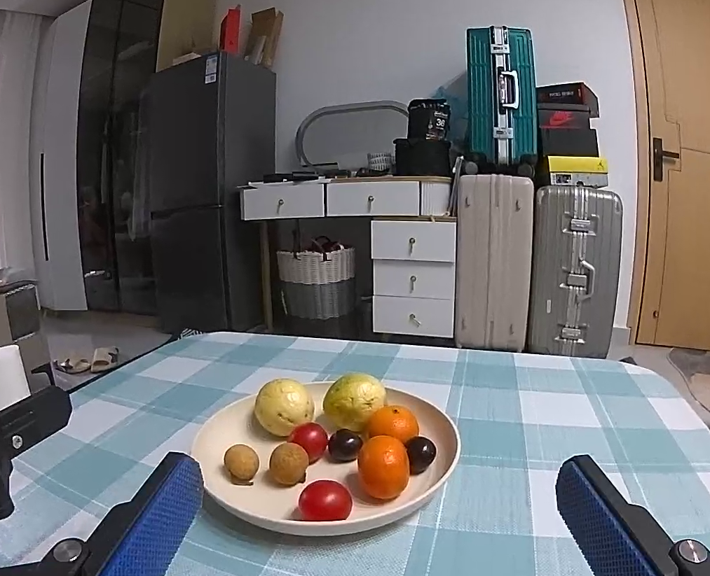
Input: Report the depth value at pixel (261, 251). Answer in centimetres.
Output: About 220.9 centimetres.
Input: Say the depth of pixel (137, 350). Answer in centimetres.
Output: Its depth is about 201.8 centimetres.
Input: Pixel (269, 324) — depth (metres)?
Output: Pixel (269, 324) sits about 2.195 metres away.
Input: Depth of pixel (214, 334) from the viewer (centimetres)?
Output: 65.4 centimetres from the camera.
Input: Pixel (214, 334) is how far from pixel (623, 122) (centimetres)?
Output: Close to 212.8 centimetres.
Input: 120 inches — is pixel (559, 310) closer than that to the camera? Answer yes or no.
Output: yes
